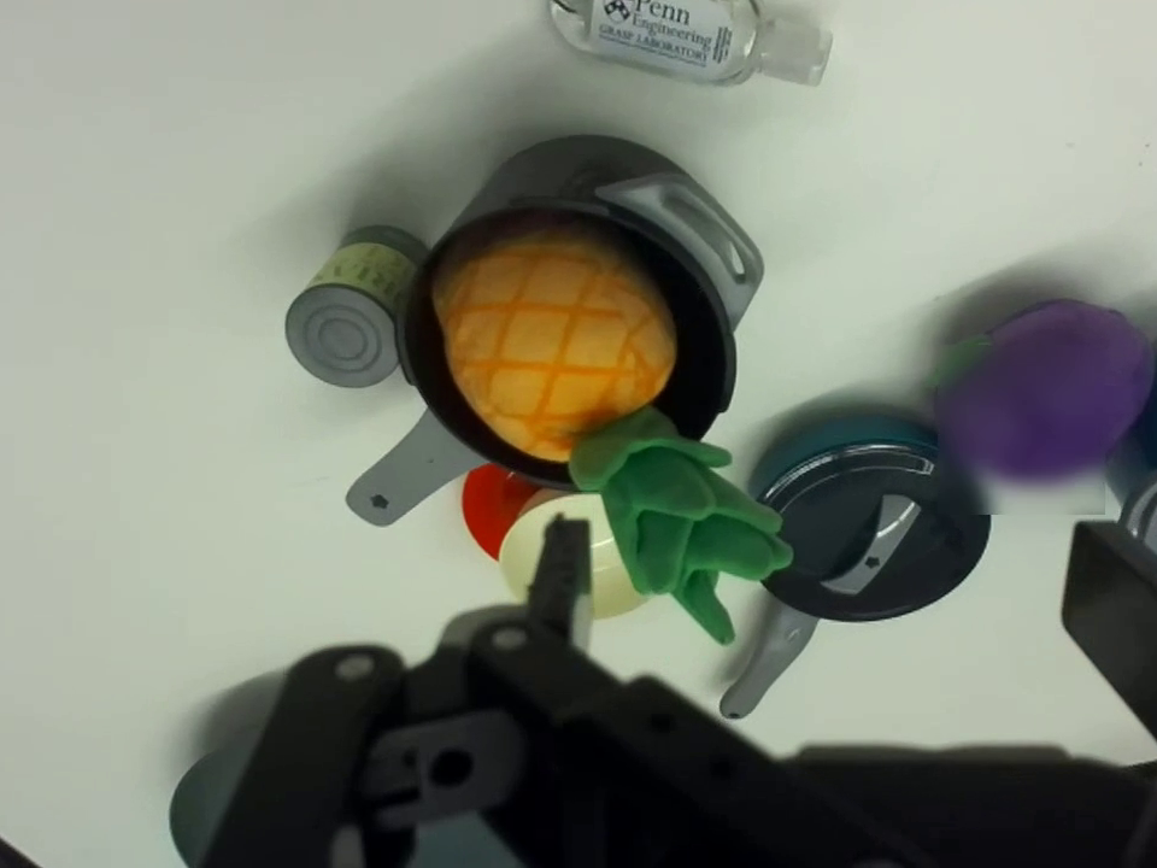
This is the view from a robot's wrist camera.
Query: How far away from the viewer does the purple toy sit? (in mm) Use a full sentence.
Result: In this image, the depth of the purple toy is roughly 340 millimetres.
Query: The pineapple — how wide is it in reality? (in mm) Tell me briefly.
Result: Measured across, the pineapple comes to 73 millimetres.
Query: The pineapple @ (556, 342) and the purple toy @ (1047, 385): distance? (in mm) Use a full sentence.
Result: The distance of the pineapple from the purple toy is about 192 millimetres.
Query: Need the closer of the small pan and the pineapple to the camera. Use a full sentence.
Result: Looking at the small pan and the pineapple, what sits nearer the lens is the pineapple.
